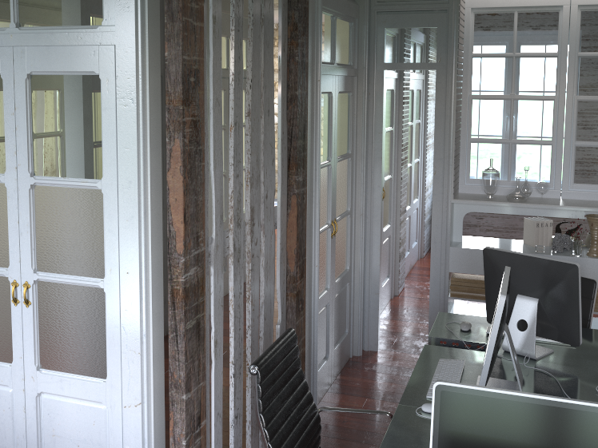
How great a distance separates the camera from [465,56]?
521cm

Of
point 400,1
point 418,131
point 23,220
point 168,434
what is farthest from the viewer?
point 418,131

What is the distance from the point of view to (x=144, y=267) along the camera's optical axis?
2.98 metres

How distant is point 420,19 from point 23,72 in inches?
116

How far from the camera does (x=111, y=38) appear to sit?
282 centimetres

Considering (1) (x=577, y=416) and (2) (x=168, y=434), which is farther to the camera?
(2) (x=168, y=434)

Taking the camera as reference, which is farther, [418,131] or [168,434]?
[418,131]

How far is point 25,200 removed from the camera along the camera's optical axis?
3110mm

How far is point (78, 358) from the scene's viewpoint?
3.19 m

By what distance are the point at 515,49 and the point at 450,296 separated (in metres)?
1.88

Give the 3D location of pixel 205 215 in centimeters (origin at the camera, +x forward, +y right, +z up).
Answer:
(283, -37, 4)

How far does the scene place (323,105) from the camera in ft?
14.2

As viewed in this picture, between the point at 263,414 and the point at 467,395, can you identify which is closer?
the point at 467,395

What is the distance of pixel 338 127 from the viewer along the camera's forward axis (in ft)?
15.4

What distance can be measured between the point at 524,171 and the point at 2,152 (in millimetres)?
3687

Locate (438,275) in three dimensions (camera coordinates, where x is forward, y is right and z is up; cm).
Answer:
(526, 102, -38)

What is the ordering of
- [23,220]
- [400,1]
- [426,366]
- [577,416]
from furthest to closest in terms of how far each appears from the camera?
1. [400,1]
2. [426,366]
3. [23,220]
4. [577,416]

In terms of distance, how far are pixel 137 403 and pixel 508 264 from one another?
1859mm

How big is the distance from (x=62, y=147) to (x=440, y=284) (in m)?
3.12

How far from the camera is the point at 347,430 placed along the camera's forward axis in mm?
4301

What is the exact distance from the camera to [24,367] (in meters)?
3.27

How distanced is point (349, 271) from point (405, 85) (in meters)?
2.27

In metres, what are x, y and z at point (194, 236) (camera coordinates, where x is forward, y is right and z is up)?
(2.66, -0.39, -0.05)
